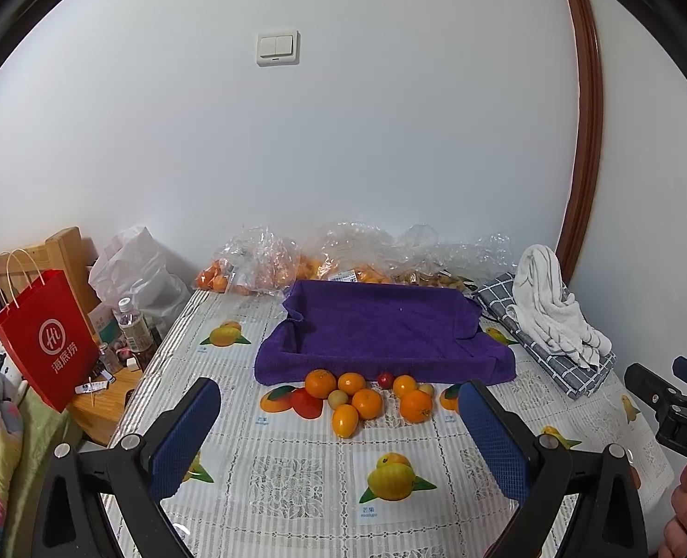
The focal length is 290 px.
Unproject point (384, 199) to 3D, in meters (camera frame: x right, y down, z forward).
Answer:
(0.091, -0.179, 0.619)

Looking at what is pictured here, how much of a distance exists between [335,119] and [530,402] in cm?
63.7

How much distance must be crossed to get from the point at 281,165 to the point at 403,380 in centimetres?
49.2

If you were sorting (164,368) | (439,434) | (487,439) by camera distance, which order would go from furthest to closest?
(164,368), (439,434), (487,439)

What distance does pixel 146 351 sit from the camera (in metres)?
0.484

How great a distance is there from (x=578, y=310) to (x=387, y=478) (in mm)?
451

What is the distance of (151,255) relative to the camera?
52.6cm

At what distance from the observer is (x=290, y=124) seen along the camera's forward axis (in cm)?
53.7

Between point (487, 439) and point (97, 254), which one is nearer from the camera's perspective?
point (487, 439)

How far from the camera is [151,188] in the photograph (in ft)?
1.893

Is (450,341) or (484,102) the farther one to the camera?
(484,102)

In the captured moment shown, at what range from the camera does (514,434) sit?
0.215 feet

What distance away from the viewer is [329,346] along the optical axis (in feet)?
1.434

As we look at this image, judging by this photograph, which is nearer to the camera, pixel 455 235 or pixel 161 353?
pixel 161 353

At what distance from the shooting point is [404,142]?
561 mm

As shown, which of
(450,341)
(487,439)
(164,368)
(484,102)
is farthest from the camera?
(484,102)

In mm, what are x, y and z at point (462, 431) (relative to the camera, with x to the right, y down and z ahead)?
(155, 194, 309)

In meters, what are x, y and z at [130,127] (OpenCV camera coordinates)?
(-0.533, -0.396, 0.494)

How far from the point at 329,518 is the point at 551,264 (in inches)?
22.09

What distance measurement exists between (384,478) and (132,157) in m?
0.838

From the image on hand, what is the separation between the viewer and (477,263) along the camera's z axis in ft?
1.831

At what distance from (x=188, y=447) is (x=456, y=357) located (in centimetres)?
42.9

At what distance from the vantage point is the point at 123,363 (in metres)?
0.544
